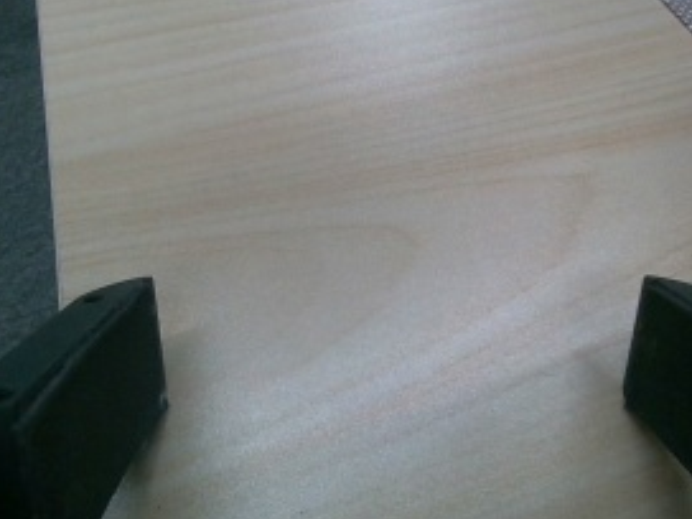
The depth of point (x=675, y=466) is 0.094 meters.
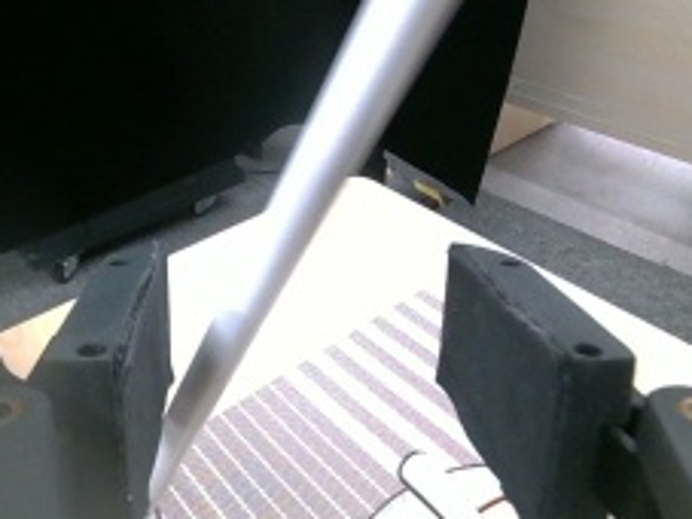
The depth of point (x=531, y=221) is 1.782 meters.
